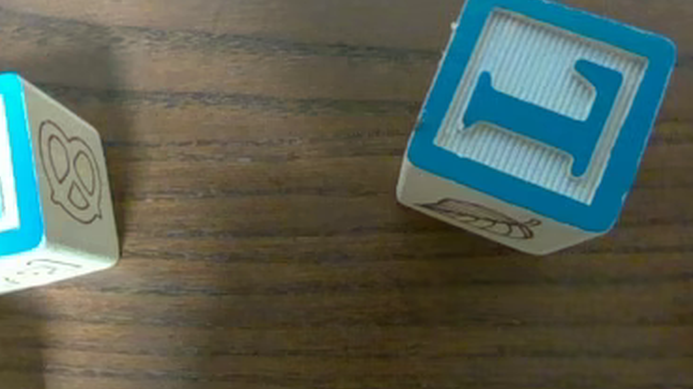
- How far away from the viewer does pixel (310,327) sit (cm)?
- about 11.4 centimetres
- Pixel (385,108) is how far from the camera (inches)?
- about 4.8 inches
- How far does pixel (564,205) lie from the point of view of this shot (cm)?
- about 8.8 centimetres
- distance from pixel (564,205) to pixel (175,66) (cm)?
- about 8.1 centimetres
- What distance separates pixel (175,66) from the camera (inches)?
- about 5.0 inches
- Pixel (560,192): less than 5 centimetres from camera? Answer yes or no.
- no
